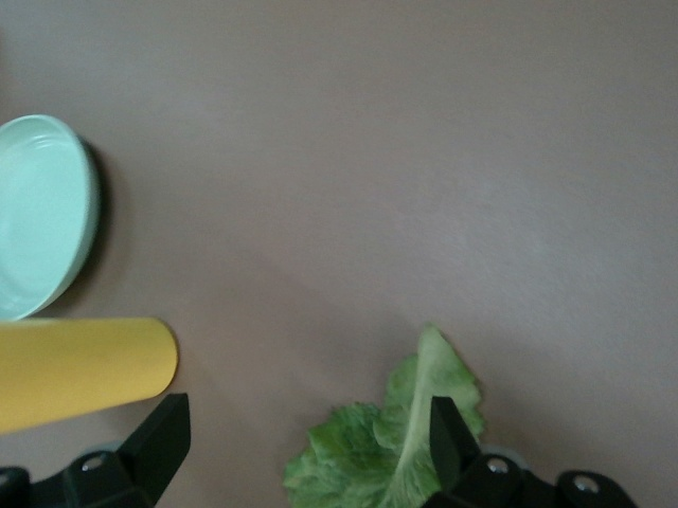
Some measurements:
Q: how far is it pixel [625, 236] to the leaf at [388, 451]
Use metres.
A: Around 0.181 metres.
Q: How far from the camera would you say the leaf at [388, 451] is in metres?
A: Around 0.244 metres.
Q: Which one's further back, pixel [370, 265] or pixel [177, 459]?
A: Pixel [370, 265].
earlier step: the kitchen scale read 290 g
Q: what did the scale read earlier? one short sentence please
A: the scale read 290 g.
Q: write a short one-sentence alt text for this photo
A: a robot gripper over a plain surface with a leafy green, a yellow cylinder-like object and a pale turquoise dish.
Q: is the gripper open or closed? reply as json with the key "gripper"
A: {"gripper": "open"}
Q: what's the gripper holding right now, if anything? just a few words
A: nothing gripped between the fingers
